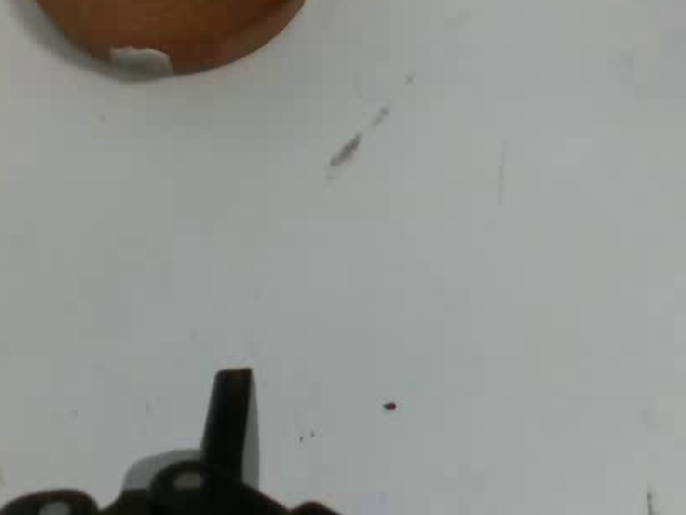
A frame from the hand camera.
In camera coordinates, pixel (237, 171) has a depth of 46.1 cm.
The distance between the lens and pixel (583, 26) is 50.9 cm.
The camera sees pixel (234, 155) at a depth of 46.5 cm.
The camera is separated from pixel (554, 0) by 51.5 cm.
The photo places pixel (143, 21) at a depth of 47.7 cm.
In the real scene, pixel (210, 204) and pixel (583, 26) are separated by 20.5 cm, point to point.
Relative to the camera, pixel (547, 487) sits at a depth of 40.5 cm.
